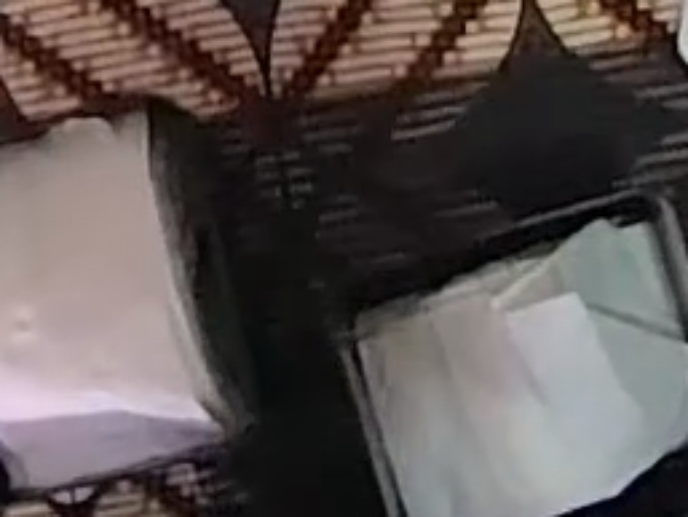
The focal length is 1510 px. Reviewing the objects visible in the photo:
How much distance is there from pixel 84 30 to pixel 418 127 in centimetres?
13.9

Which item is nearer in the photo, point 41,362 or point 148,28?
point 41,362

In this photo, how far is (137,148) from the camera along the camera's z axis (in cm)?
54.0

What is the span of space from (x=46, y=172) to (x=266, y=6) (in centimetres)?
12.1

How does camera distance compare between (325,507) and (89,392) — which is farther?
(325,507)

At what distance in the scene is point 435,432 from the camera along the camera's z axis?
0.56 metres

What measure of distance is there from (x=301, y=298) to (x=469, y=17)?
0.13 metres

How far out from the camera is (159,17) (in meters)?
0.61

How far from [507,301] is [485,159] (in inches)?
3.89

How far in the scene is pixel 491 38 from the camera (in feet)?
1.98

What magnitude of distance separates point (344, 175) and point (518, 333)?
11.9 cm

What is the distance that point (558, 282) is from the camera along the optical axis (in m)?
0.54

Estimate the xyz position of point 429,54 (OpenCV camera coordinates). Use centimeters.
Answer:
(3.4, -8.0, 60.7)

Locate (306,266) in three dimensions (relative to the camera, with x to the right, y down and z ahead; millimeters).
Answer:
(-15, 3, 611)

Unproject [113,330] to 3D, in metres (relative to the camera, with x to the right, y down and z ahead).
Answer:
(-0.079, 0.025, 0.523)

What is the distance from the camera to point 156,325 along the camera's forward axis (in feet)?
1.72

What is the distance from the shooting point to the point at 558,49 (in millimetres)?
603

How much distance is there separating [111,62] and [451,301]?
174mm

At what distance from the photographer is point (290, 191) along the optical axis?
0.61 metres

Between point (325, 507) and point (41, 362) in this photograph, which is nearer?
point (41, 362)

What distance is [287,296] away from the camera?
610mm
